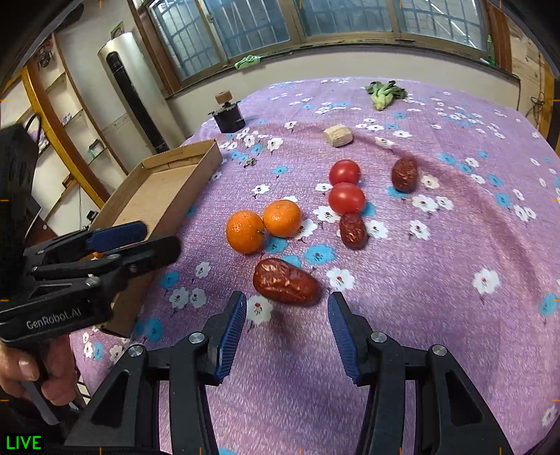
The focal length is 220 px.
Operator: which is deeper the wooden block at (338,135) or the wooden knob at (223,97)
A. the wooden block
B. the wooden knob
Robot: B.
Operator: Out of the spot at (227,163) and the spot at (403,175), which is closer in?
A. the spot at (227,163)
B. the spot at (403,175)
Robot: B.
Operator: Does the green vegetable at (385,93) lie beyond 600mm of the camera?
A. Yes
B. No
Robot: B.
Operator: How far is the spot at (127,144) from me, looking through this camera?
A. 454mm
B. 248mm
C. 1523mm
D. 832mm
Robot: C.
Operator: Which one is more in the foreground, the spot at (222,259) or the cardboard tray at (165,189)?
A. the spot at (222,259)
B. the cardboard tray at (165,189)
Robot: A.
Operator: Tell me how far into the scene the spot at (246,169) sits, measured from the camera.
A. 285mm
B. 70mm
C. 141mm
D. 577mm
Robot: A.
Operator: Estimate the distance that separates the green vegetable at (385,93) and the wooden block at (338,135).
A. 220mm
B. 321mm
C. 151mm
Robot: A.
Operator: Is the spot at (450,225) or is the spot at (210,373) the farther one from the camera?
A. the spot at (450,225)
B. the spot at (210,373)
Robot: A.
